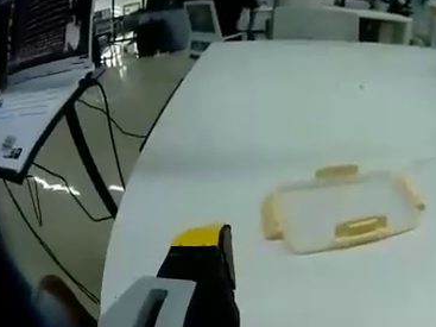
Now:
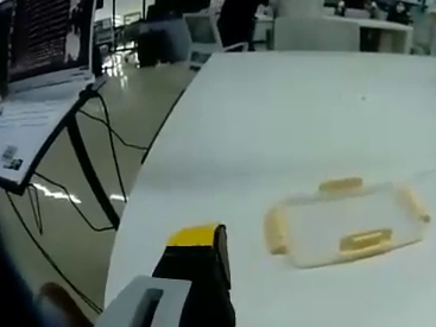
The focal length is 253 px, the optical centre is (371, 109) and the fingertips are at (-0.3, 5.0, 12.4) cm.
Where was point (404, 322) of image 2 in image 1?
[399, 311]
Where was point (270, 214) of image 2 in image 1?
[266, 201]
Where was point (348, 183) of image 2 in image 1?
[344, 170]
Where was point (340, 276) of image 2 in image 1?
[336, 262]
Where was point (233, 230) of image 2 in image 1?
[233, 221]
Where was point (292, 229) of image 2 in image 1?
[289, 215]
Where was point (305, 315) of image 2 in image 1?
[301, 302]
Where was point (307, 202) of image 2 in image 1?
[303, 188]
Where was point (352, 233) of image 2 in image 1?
[347, 220]
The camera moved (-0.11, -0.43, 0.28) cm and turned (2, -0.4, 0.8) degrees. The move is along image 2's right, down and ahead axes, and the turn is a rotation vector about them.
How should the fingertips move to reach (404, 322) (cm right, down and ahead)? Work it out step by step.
Same point in image 1: (399, 311)
Lens distortion: too large to triangulate
Depth ≈ 17.6 cm
Right of the camera ≈ 3.2 cm
Down from the camera ≈ 20.5 cm
From the fingertips = (right, down, depth) - fingertips = (3.2, 20.5, 17.6) - (-0.3, 5.0, 12.4) = (3.5, 15.5, 5.2) cm
Would the fingertips close on that exact spot? no
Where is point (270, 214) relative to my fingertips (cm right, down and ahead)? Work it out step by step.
Same point in image 1: (266, 201)
Lens distortion: too large to triangulate
Depth ≈ 28.3 cm
Right of the camera ≈ -12.9 cm
Down from the camera ≈ 13.4 cm
From the fingertips = (right, down, depth) - fingertips = (-12.9, 13.4, 28.3) - (-0.3, 5.0, 12.4) = (-12.6, 8.4, 15.9) cm
Would the fingertips close on that exact spot? no
